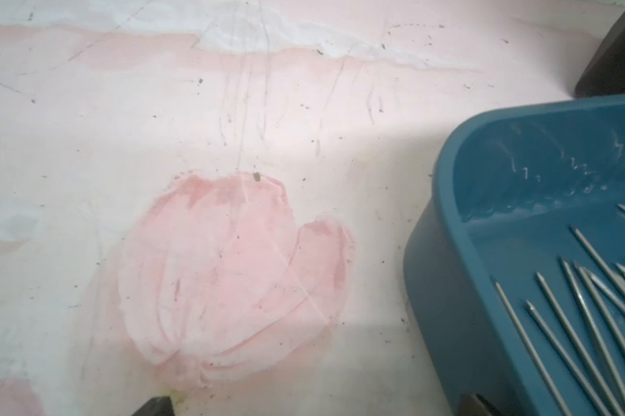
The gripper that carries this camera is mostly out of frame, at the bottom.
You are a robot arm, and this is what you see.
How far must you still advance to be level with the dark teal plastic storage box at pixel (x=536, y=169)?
8.6 centimeters
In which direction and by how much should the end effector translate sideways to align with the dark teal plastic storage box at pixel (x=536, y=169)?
Right by 10.9 centimeters
